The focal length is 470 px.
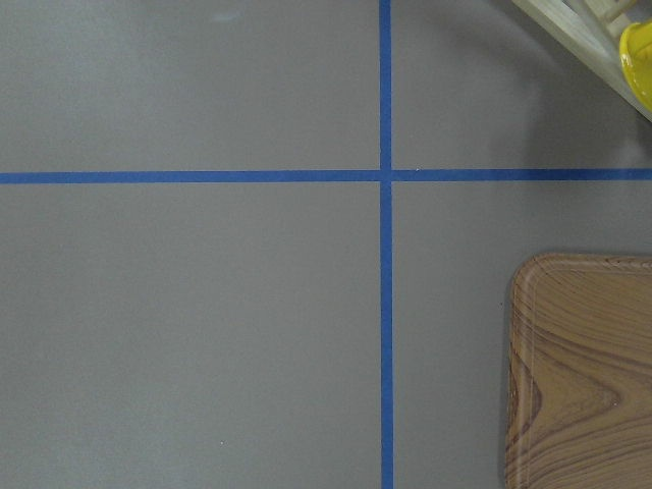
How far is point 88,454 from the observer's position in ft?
1.363

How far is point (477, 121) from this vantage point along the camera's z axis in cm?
40.7

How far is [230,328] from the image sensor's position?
412 millimetres

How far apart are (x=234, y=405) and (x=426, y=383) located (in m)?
0.166

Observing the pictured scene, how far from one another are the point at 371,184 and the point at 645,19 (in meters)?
0.268

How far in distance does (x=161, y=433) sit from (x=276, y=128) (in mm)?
285

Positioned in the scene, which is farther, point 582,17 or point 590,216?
point 590,216

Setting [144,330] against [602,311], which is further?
[144,330]

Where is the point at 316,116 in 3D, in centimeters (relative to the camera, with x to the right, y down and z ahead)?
(-0.9, -11.4, 41.3)

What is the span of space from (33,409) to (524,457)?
0.423 m

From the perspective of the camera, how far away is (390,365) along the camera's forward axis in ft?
1.329

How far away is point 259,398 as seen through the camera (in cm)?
40.9

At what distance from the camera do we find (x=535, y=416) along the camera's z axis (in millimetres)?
382

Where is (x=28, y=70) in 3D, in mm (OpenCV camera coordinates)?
(-269, -159, 425)

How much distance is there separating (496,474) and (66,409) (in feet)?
1.237

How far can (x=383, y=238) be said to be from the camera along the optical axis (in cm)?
40.8

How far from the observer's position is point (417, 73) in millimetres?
411

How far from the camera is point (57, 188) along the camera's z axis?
42.2 centimetres

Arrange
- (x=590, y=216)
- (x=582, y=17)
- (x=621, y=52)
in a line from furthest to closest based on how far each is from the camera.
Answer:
(x=590, y=216)
(x=582, y=17)
(x=621, y=52)

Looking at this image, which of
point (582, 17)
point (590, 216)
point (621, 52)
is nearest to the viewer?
point (621, 52)

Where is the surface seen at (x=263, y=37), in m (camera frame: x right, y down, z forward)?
(-0.055, -0.185, 0.417)

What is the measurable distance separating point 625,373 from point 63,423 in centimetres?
47.8
